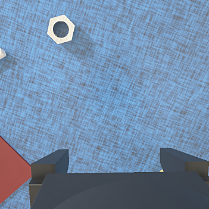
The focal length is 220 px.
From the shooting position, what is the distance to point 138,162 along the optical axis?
26.8 cm

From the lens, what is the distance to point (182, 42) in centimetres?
23.9

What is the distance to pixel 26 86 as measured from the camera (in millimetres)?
253

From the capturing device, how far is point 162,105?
0.830ft
